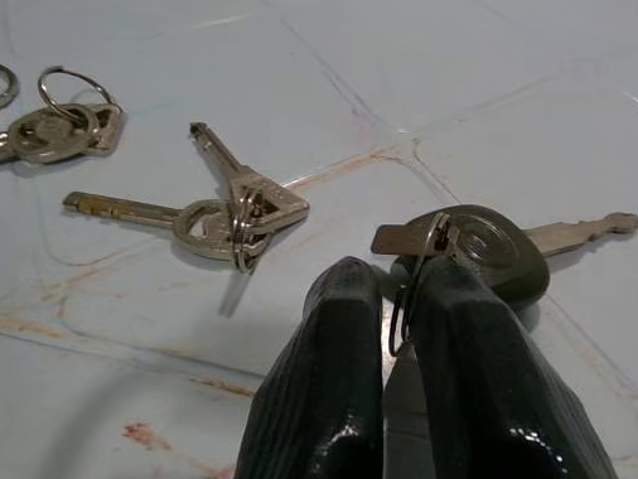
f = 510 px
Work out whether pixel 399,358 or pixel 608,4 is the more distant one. Pixel 608,4 is the farther one.
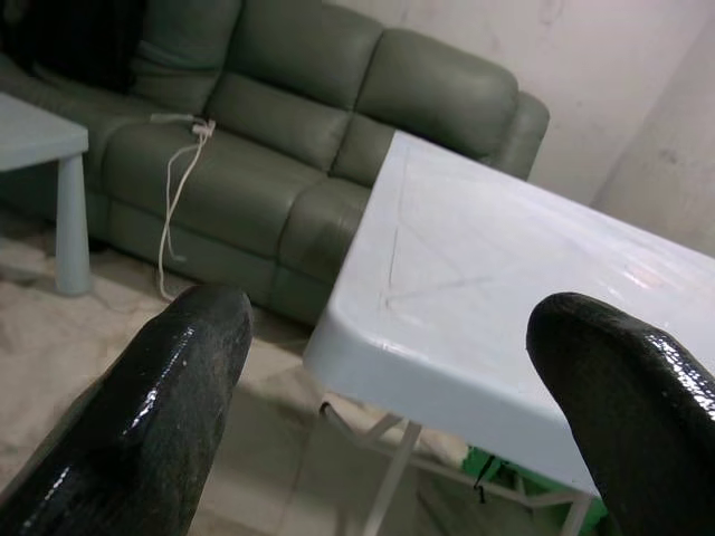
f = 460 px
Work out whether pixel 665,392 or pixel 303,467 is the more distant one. Pixel 303,467 is the farther one.
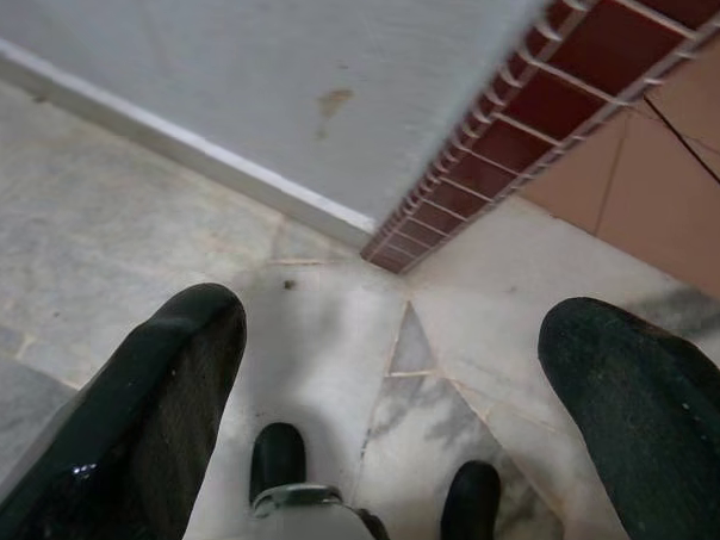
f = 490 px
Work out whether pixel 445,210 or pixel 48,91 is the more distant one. Pixel 48,91 is the farther one.
